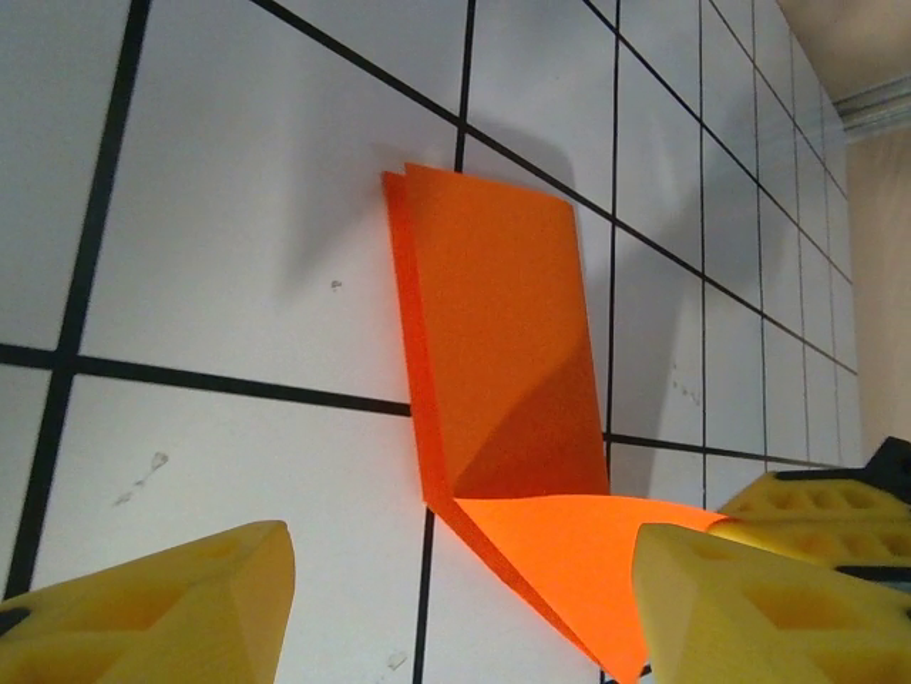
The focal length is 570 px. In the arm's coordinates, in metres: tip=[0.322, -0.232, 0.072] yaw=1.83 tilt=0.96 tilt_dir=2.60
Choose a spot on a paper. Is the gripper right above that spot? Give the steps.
Paper: pixel (498, 355)
Where the gripper would land: (276, 512)
Gap right in the image ≈ 0.071 m
Gap up in the image ≈ 0.044 m
Image right, in the arm's axes = (cos(yaw), sin(yaw)) = (cos(1.83), sin(1.83)) = (-0.256, 0.967)
Image up, in the arm's axes = (-sin(yaw), cos(yaw)) = (-0.967, -0.256)
Move = gap right × image right + gap up × image up = 0.071 × (-0.256, 0.967) + 0.044 × (-0.967, -0.256) = (-0.061, 0.057) m
Goal = tip + move = (0.322, -0.232) + (-0.061, 0.057) = (0.261, -0.175) m
Length of the move = √((-0.061)² + 0.057²) = 0.083 m
Lined up (within 0.02 m)? 0.083 ≥ 0.02, so no
